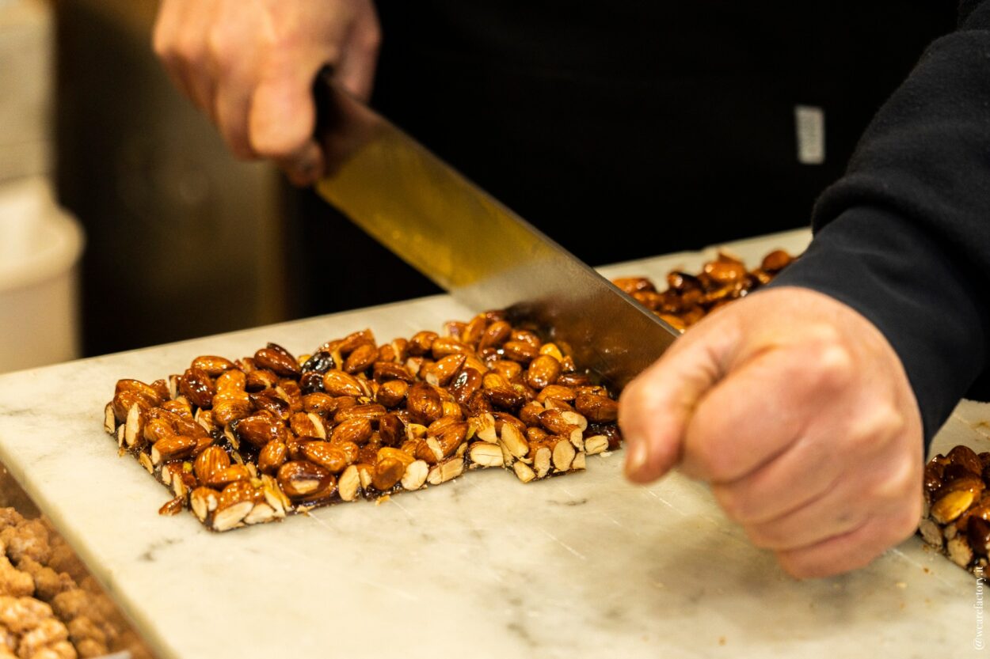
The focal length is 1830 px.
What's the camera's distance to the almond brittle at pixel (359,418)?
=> Somewhere near 79.2 cm.
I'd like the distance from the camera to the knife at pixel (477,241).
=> It's roughly 93.2 cm from the lens.
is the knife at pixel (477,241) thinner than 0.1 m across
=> Yes.
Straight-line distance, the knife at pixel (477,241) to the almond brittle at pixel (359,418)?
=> It's about 17.0 cm.
